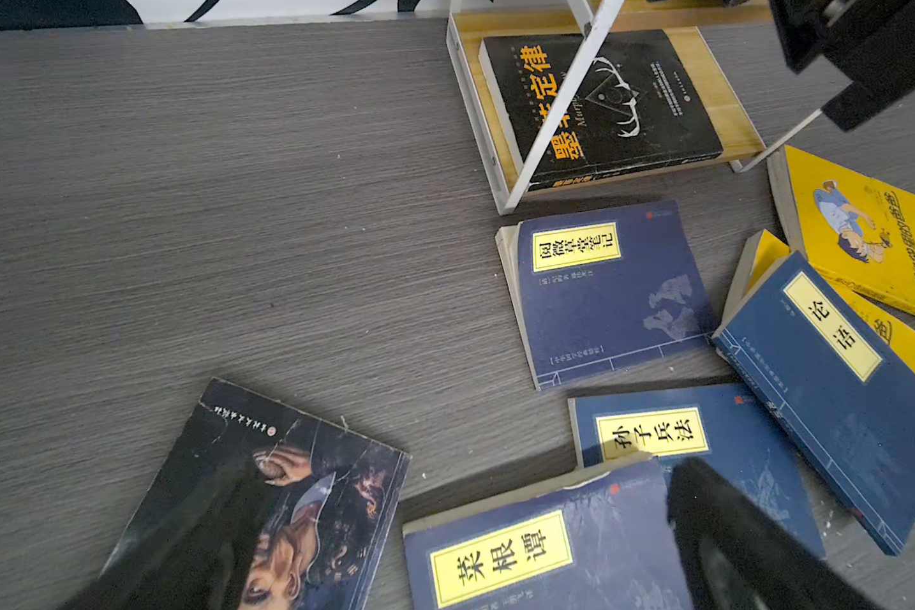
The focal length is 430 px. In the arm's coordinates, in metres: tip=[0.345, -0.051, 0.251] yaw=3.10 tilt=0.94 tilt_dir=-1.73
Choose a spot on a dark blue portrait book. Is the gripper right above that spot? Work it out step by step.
Dark blue portrait book: at (713, 424)
Going straight down, the gripper lands at: (408, 478)
Gap right in the image ≈ 0.243 m
Gap up in the image ≈ 0.033 m
Image right, in the arm's axes = (cos(yaw), sin(yaw)) = (cos(3.10), sin(3.10)) = (-0.999, 0.042)
Image up, in the arm's axes = (-sin(yaw), cos(yaw)) = (-0.042, -0.999)
Move = gap right × image right + gap up × image up = 0.243 × (-0.999, 0.042) + 0.033 × (-0.042, -0.999) = (-0.244, -0.023) m
Target = tip + move = (0.345, -0.051) + (-0.244, -0.023) = (0.101, -0.074) m
Distance to move = √((-0.244)² + (-0.023)²) = 0.245 m
Lined up (within 0.02 m)? 0.245 ≥ 0.02, so no
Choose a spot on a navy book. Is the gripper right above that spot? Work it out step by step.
Navy book: at (857, 411)
Going straight down, the gripper lands at: (408, 478)
Gap right in the image ≈ 0.361 m
Gap up in the image ≈ 0.041 m
Image right, in the arm's axes = (cos(yaw), sin(yaw)) = (cos(3.10), sin(3.10)) = (-0.999, 0.042)
Image up, in the arm's axes = (-sin(yaw), cos(yaw)) = (-0.042, -0.999)
Move = gap right × image right + gap up × image up = 0.361 × (-0.999, 0.042) + 0.041 × (-0.042, -0.999) = (-0.362, -0.026) m
Target = tip + move = (0.345, -0.051) + (-0.362, -0.026) = (-0.017, -0.077) m
Distance to move = √((-0.362)² + (-0.026)²) = 0.363 m
Lined up (within 0.02 m)? 0.363 ≥ 0.02, so no
